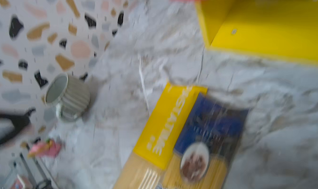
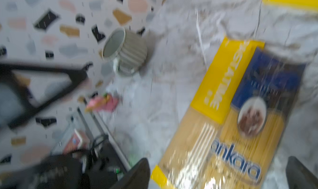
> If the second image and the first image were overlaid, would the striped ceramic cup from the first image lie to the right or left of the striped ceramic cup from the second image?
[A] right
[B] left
[B] left
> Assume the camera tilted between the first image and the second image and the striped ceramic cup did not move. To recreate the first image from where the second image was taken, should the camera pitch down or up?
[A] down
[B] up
[B] up
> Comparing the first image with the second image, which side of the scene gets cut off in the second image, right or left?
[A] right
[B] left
[A] right
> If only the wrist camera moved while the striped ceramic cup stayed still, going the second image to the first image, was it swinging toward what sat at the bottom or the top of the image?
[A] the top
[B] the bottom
[A] the top
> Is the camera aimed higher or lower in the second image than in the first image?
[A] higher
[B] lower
[B] lower
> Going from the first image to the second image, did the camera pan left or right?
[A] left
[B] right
[A] left
